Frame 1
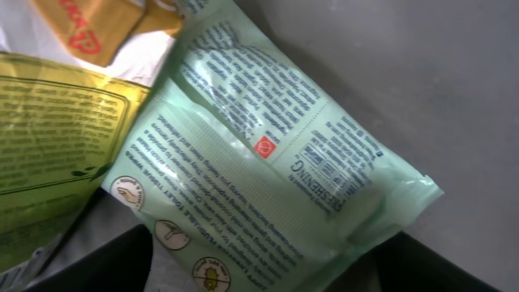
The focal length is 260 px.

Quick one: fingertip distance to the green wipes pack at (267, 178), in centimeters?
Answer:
3 centimetres
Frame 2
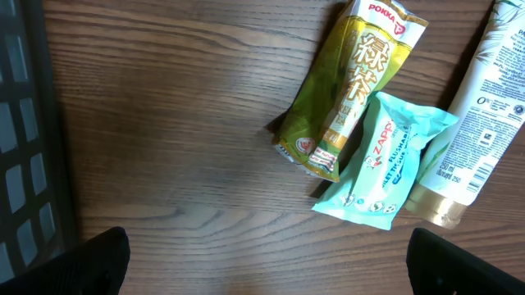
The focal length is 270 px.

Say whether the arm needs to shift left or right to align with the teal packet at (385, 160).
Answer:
Right
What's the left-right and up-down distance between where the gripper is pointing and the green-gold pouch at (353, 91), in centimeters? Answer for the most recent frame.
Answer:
6 centimetres to the right; 3 centimetres up
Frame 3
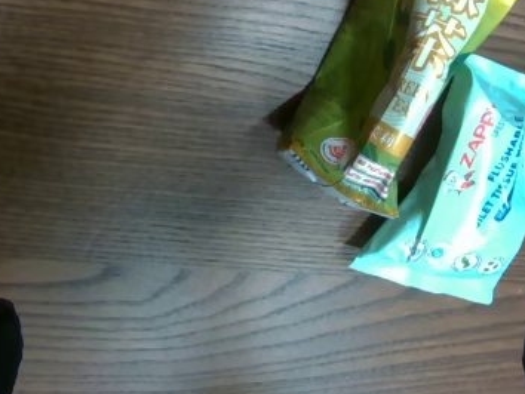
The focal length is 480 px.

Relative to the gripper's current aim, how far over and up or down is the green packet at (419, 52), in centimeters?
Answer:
6 centimetres to the right; 3 centimetres up
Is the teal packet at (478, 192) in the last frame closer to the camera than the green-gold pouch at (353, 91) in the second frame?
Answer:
Nope
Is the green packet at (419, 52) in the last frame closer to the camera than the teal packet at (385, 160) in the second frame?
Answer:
Yep
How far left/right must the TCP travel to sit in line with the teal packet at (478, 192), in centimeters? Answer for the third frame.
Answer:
10 centimetres to the right
